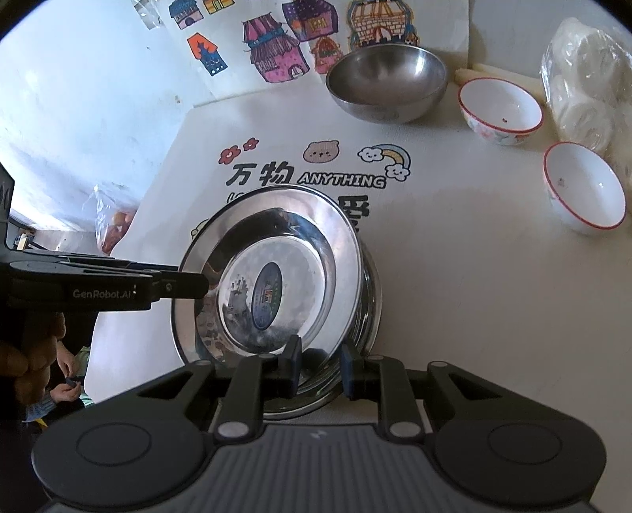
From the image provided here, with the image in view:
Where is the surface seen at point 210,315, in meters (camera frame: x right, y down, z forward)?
(-0.078, 0.031, 0.201)

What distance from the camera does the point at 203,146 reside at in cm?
37.4

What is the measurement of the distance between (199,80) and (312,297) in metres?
0.427

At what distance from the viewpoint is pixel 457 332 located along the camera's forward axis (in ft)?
0.638

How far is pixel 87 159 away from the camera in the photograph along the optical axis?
0.668 m

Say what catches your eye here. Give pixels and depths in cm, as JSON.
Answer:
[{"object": "plate", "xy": [273, 261], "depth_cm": 19.9}]

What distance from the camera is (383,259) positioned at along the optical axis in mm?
234

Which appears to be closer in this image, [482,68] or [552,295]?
[552,295]

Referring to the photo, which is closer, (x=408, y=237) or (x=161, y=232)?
(x=408, y=237)

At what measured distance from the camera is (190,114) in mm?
424

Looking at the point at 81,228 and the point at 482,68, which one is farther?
the point at 81,228

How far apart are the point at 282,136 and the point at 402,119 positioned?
0.149 meters

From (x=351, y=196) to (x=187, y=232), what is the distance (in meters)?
0.195

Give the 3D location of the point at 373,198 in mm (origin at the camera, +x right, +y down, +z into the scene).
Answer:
(50, -66, 256)

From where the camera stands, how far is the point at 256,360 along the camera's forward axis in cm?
9.0

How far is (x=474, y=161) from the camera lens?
0.237m

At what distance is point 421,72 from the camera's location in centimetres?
24.7

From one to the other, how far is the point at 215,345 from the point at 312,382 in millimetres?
83
